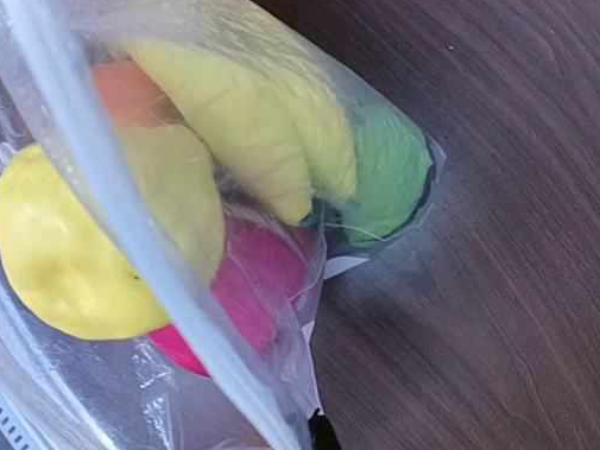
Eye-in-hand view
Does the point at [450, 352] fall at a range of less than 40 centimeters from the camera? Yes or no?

Yes

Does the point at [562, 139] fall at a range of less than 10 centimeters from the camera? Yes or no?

No

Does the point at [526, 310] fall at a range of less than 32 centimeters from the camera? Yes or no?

Yes

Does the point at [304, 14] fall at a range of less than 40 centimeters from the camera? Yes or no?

Yes

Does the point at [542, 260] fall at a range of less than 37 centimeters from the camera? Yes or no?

Yes

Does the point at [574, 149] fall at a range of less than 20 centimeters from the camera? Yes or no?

No

